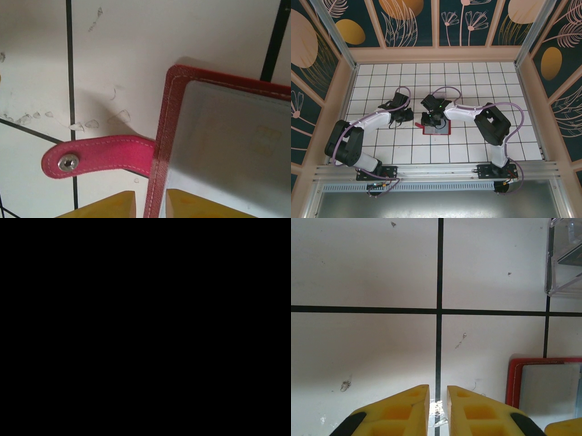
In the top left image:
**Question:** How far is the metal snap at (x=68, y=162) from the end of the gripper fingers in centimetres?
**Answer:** 4.7

